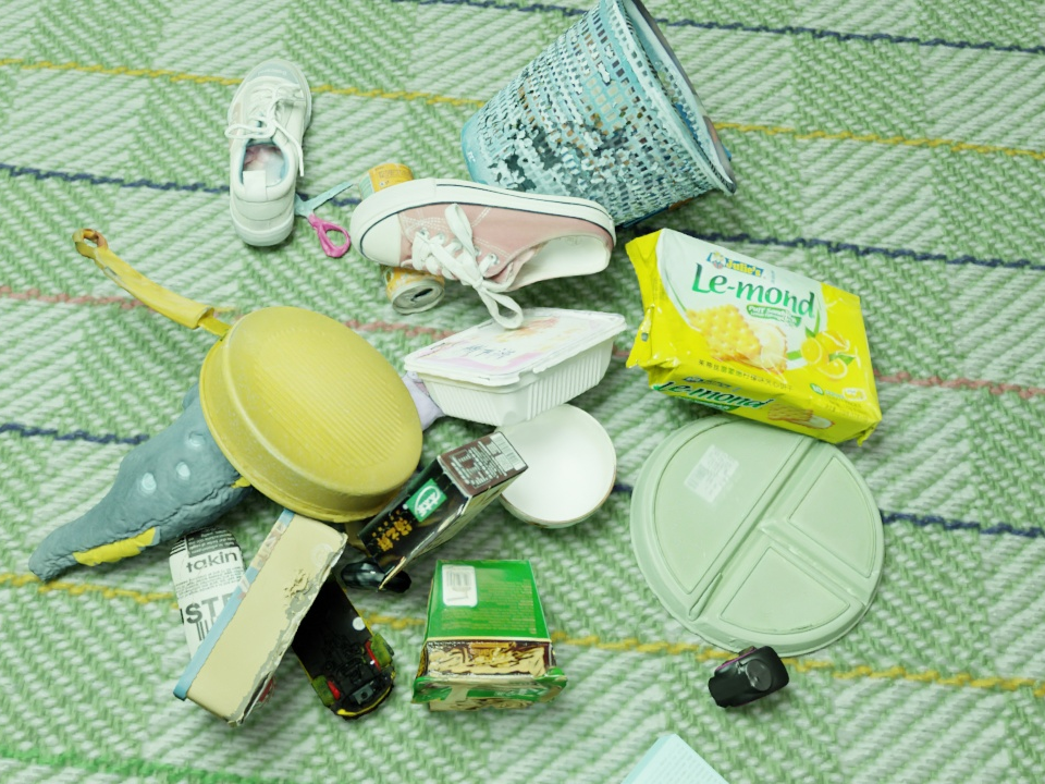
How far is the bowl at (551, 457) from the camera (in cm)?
89.5
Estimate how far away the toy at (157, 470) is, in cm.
88.4
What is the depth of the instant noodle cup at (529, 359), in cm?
89.4
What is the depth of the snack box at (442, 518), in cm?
81.5
